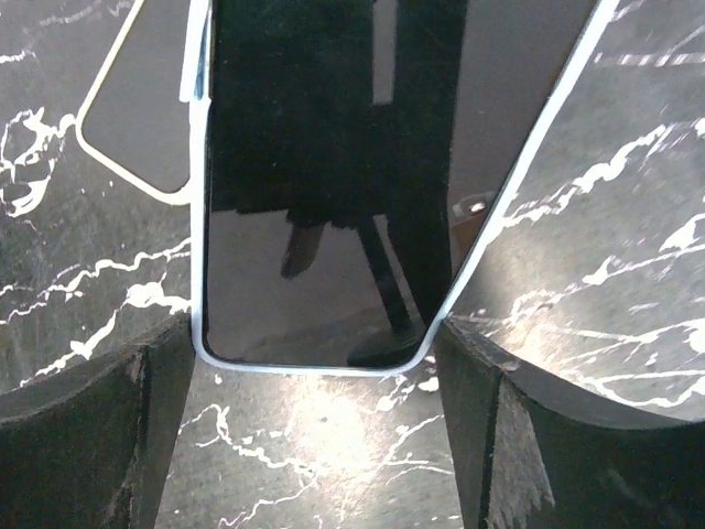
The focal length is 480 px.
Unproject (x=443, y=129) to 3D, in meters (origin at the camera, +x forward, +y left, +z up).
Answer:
(0.125, -0.023, 0.035)

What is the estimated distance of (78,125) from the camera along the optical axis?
237 mm

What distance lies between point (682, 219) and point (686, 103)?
0.047 metres

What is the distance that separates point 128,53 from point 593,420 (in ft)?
0.833

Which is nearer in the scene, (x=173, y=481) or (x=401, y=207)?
(x=401, y=207)

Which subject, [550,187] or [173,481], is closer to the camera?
[550,187]

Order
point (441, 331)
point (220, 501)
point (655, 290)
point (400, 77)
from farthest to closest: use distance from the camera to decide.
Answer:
point (220, 501)
point (655, 290)
point (441, 331)
point (400, 77)

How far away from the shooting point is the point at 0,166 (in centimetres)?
25.9

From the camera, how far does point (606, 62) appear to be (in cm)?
20.0

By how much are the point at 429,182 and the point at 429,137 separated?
0.040 feet

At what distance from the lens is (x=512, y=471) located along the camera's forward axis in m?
0.088

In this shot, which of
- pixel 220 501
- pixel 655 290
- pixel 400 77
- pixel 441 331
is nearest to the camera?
pixel 400 77

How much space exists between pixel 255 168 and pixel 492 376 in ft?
0.253

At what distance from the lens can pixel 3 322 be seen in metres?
0.256

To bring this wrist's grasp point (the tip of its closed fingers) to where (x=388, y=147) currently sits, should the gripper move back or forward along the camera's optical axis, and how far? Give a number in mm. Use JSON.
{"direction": "back", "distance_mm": 23}

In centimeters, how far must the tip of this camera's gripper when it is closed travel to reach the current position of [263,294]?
1.9

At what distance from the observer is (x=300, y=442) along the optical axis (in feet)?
0.728

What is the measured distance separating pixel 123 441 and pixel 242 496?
0.155 metres

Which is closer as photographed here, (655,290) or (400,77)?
(400,77)

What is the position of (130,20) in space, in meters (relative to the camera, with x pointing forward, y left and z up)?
(0.233, 0.110, 0.121)

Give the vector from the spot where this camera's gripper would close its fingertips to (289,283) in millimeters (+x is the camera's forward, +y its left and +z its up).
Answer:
(-7, 7, 13)

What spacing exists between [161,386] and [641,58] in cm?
21.6

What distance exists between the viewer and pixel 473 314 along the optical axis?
8.19 inches

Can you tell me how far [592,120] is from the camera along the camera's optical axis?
0.200 m

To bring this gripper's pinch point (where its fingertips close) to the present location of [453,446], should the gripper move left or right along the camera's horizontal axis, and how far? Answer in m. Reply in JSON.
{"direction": "right", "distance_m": 0.039}

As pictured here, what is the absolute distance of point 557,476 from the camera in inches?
2.79

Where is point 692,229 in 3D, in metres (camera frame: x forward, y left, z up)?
(0.192, -0.135, 0.014)
